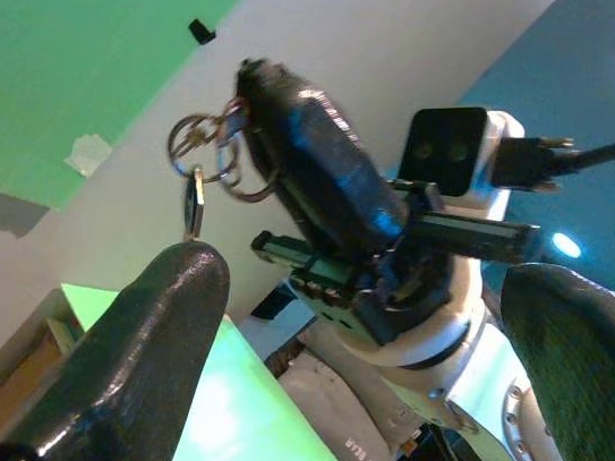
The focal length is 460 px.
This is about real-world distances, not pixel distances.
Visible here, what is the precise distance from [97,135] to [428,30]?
0.63 m

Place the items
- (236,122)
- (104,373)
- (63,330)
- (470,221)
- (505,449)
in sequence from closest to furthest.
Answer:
(104,373)
(236,122)
(470,221)
(505,449)
(63,330)

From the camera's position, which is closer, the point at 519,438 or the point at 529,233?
the point at 529,233

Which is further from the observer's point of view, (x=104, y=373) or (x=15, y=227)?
(x=15, y=227)

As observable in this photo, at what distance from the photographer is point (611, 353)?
0.07 metres

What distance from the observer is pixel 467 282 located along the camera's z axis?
0.573 ft

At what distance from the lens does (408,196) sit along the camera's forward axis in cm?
15.4

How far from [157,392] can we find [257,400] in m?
0.83

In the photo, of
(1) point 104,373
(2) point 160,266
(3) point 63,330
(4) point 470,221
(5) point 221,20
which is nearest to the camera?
(1) point 104,373

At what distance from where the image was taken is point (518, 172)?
0.18 m

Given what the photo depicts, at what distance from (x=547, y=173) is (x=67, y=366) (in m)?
0.17

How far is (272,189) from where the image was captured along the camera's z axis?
5.39 inches

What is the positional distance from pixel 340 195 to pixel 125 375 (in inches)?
3.14

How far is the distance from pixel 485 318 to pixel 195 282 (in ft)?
0.50

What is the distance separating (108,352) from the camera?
0.211 ft

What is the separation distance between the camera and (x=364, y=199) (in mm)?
131

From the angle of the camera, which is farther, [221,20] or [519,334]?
[221,20]

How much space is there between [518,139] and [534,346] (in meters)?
0.11

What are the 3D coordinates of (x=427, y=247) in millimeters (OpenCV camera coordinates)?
(41, 6, 154)

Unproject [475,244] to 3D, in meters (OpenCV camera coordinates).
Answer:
(0.053, 0.004, 0.141)

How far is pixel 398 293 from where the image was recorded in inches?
6.26

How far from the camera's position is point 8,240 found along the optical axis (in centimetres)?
55.8

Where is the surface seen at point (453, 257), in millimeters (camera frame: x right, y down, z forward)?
(55, 10, 167)
